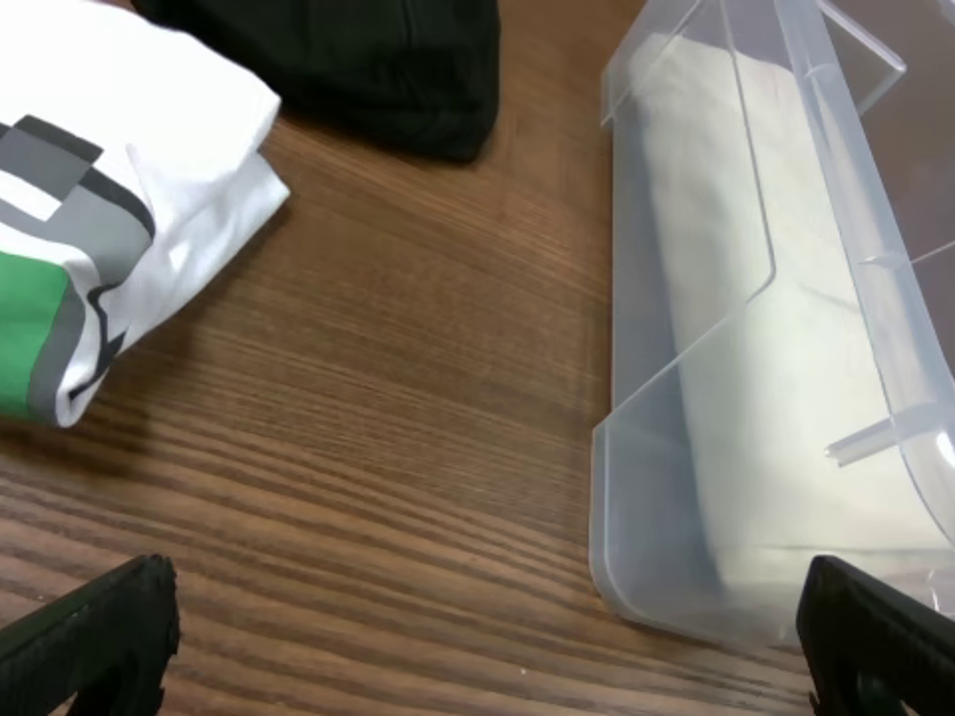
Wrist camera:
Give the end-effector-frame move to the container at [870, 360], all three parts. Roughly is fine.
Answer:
84 millimeters to the right, 10 millimeters up and 57 millimeters forward.
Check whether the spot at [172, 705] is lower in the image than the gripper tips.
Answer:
Yes.
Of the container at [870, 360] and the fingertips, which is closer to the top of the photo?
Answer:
The container at [870, 360].
